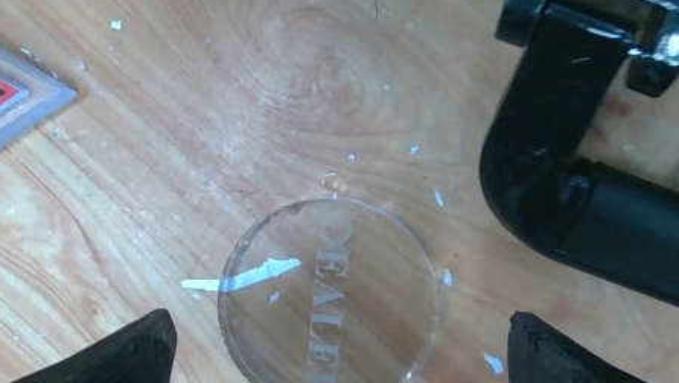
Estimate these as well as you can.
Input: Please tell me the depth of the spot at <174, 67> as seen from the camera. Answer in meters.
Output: 0.176 m.
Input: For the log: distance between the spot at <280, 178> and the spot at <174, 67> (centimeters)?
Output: 4.0 cm.
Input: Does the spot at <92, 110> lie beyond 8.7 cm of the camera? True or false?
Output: True.
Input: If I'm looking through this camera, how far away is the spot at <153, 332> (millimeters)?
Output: 132 mm.
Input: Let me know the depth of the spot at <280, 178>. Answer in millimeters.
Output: 175 mm.
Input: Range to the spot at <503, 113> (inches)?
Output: 5.4 in.
